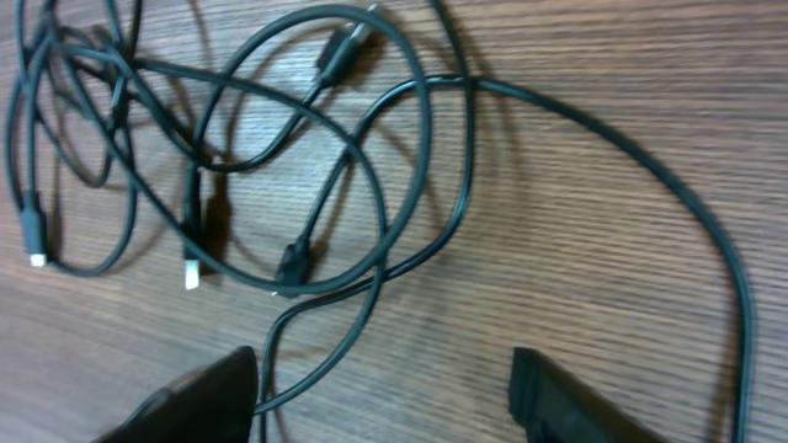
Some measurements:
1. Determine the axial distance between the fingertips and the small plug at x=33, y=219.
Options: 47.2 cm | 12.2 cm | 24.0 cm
12.2 cm
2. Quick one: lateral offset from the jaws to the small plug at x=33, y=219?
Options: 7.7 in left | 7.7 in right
7.7 in left
